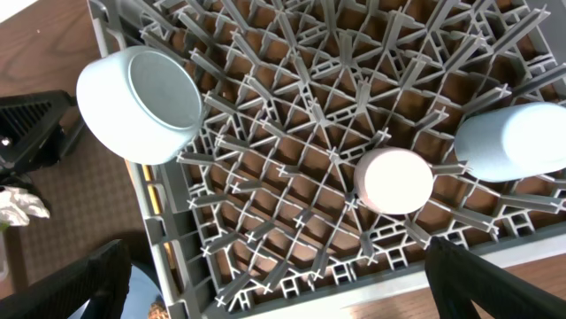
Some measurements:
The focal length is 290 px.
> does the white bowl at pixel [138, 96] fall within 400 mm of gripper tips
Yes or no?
Yes
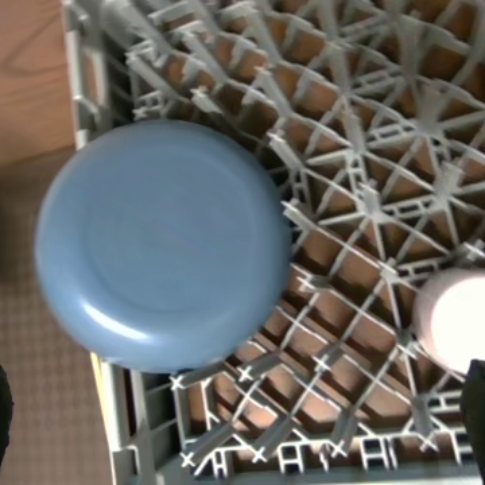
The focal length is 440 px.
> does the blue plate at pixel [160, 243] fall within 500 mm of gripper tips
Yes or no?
Yes
